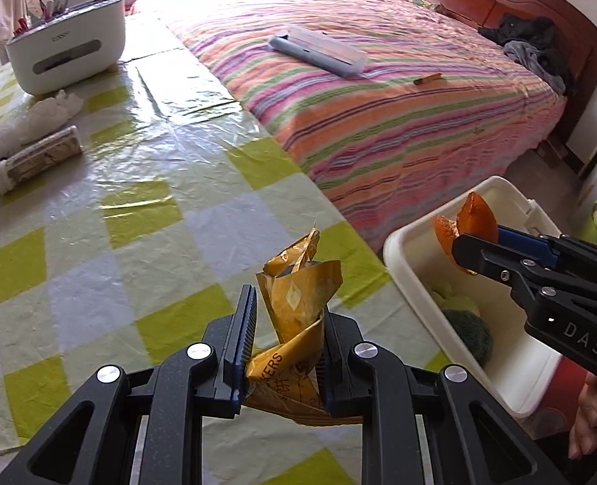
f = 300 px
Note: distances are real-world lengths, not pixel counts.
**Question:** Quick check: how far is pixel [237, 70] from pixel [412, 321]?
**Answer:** Looks like 392 mm.

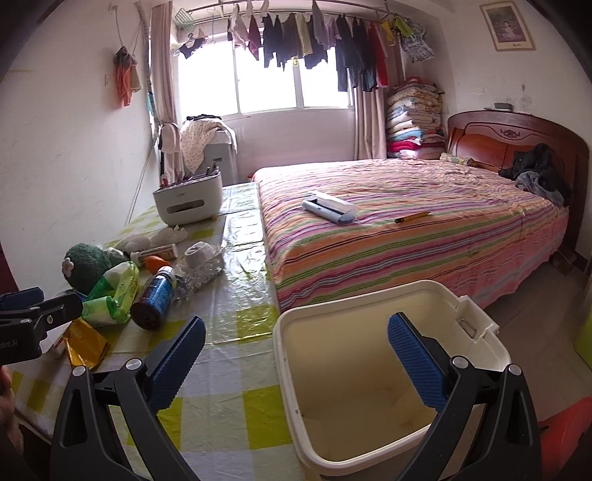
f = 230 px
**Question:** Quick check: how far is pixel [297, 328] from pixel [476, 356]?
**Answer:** Looks like 211 mm.

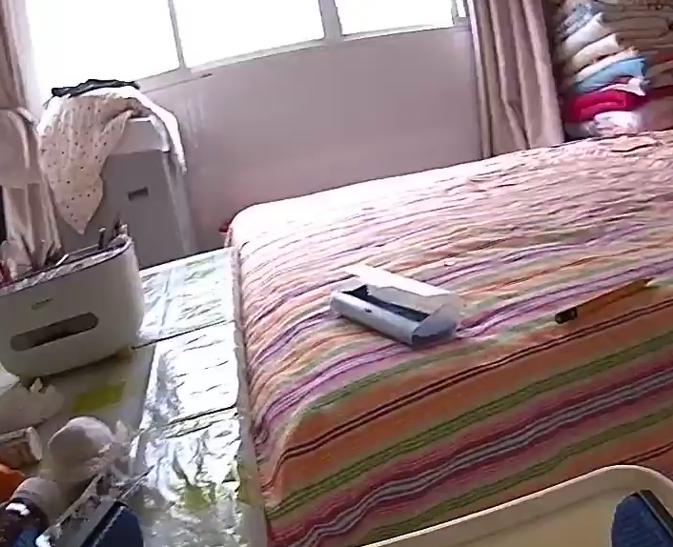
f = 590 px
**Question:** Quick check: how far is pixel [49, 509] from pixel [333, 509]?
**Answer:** Looks like 196 mm.

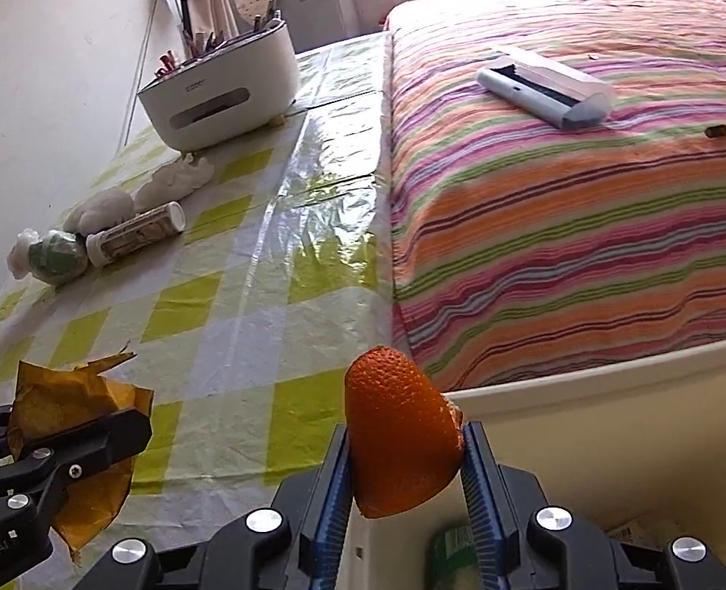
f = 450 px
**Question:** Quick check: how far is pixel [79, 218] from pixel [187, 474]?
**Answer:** Looks like 355 mm.

